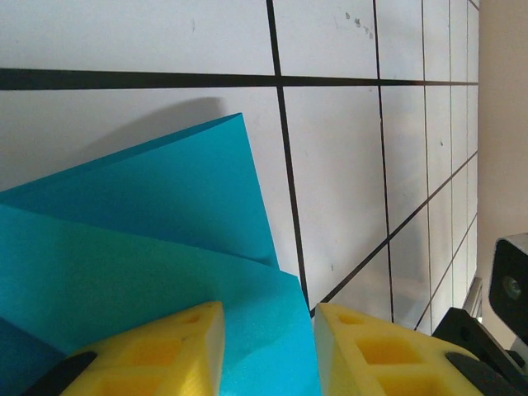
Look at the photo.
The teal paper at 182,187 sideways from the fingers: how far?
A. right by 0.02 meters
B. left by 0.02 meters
B.
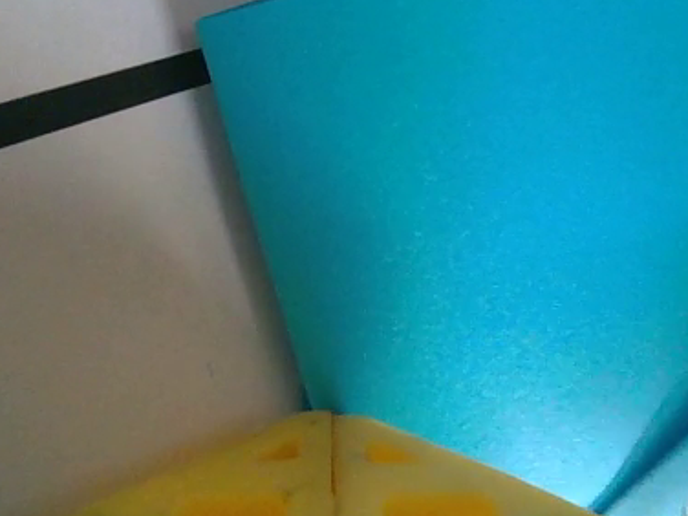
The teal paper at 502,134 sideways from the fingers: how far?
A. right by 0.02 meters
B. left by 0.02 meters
A.
